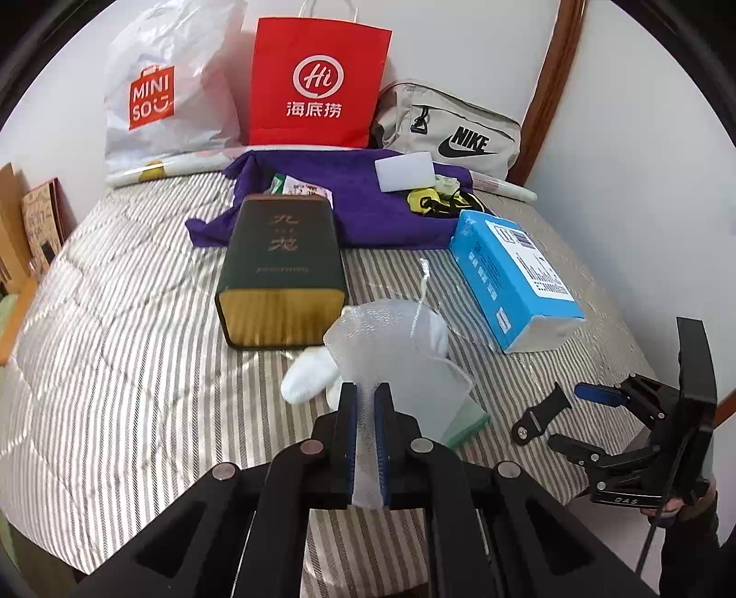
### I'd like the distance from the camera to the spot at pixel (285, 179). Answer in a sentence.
The spot at pixel (285, 179) sits 31.6 centimeters from the camera.

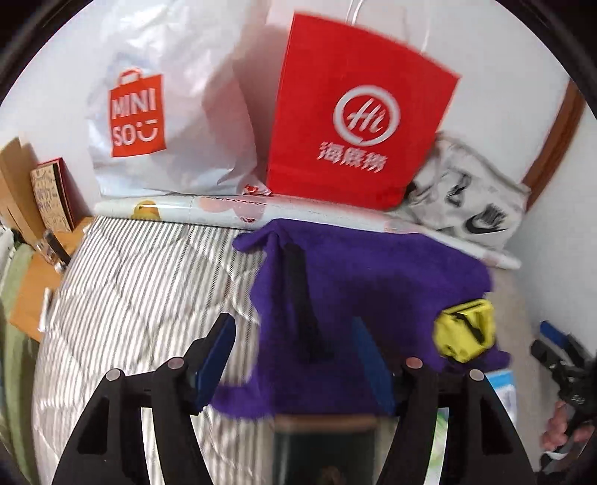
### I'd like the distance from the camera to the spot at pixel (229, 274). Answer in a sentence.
The spot at pixel (229, 274) sits 25.5 centimeters from the camera.

